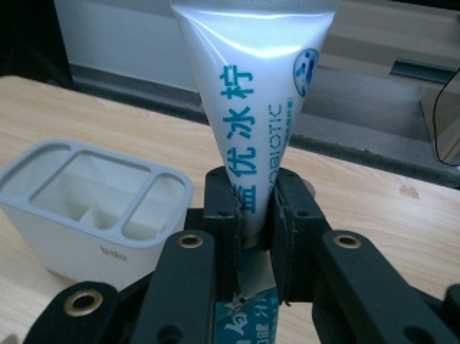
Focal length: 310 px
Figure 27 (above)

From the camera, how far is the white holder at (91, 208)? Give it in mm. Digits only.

301

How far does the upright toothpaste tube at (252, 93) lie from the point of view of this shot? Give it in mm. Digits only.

74

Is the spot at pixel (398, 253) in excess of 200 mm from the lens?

Yep.

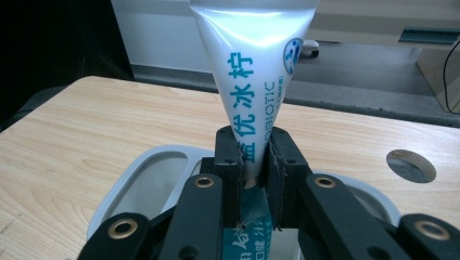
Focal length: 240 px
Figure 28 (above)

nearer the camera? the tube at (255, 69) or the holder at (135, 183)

tube

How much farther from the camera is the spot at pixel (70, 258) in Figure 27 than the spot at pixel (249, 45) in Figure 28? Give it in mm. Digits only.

183

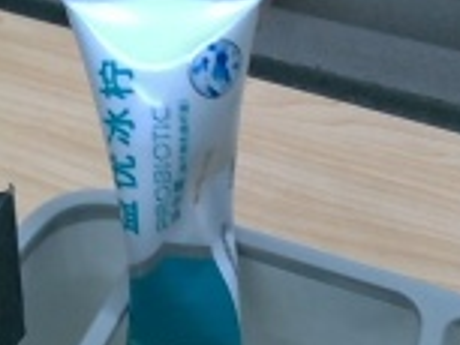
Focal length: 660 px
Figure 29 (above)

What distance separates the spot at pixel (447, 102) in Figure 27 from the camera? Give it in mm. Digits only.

1407

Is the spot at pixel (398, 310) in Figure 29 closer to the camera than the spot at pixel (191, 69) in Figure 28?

Yep.

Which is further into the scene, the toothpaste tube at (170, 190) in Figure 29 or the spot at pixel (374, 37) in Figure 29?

spot at pixel (374, 37) in Figure 29

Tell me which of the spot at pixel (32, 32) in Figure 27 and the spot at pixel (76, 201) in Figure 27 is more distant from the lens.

spot at pixel (32, 32) in Figure 27

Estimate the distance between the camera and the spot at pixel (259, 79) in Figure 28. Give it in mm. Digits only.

75

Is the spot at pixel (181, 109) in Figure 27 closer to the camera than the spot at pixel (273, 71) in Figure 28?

Nope.

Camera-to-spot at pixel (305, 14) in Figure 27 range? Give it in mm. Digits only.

71

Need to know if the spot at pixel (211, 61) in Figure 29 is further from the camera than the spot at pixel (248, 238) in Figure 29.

Nope.

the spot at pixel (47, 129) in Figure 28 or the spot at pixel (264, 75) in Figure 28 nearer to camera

spot at pixel (264, 75) in Figure 28

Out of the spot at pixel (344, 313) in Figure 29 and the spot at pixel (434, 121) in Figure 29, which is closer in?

spot at pixel (344, 313) in Figure 29

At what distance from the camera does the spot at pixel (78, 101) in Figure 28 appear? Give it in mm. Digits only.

397

